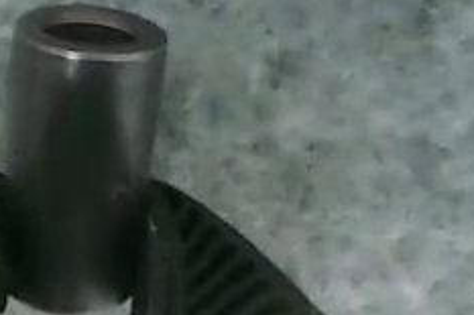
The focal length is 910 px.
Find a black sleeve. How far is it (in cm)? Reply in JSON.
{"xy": [82, 120], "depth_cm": 10.6}
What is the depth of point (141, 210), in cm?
11.6
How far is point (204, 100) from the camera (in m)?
0.12
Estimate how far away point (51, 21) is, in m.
0.12
